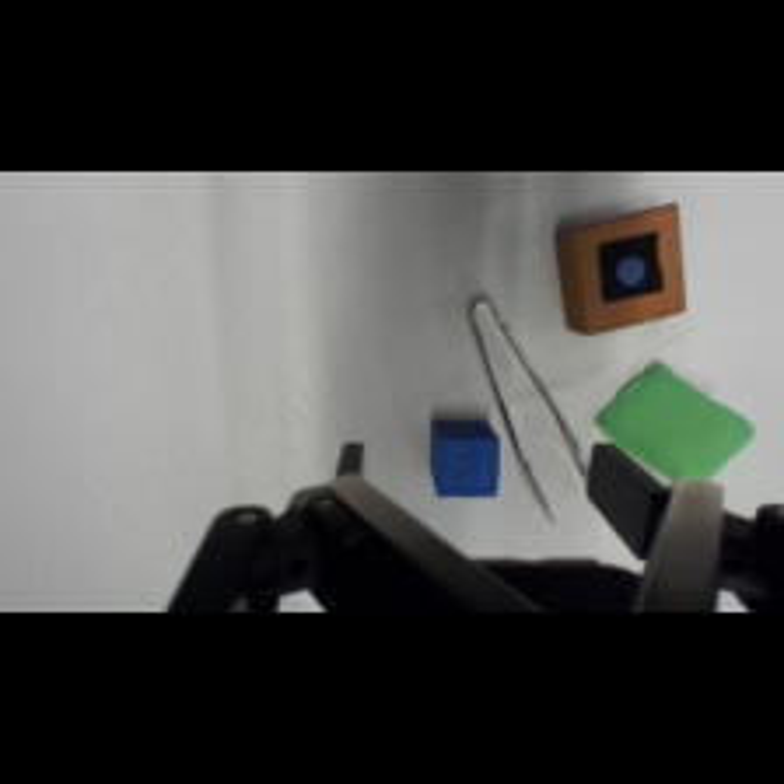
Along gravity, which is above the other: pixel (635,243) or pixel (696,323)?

It's pixel (635,243).

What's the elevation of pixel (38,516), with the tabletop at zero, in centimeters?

It's 0.0 centimetres up.

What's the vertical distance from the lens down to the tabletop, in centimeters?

It's 40.7 centimetres up.

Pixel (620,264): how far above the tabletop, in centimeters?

It's 3.9 centimetres up.

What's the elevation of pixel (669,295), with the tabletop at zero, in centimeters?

Its height is 4.0 centimetres.

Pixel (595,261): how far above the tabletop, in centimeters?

Its height is 3.8 centimetres.

